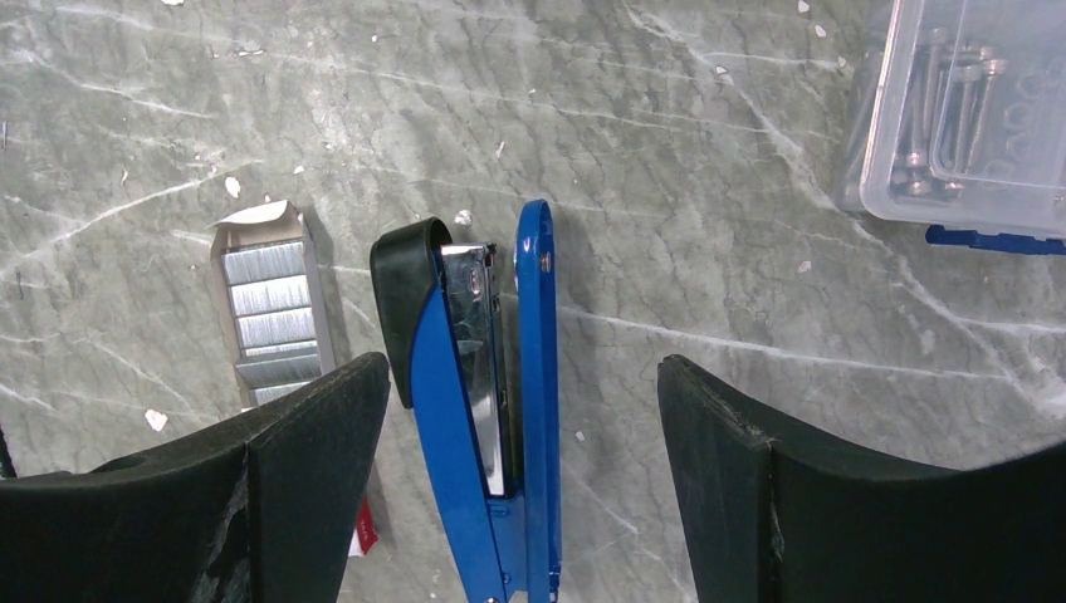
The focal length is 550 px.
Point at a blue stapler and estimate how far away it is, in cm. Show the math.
Location: (487, 430)
Edges: (405, 406), (557, 400)
Apparent size = sqrt((557 - 405)^2 + (406 - 400)^2) = 152 px
True size ≈ 5.5 cm
Distance from the camera = focal length * true size / apparent size = 550 * 5.5 / 152 = 19.9 cm
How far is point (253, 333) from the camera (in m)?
0.216
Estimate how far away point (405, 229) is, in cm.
19.4
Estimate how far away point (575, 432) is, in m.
0.219
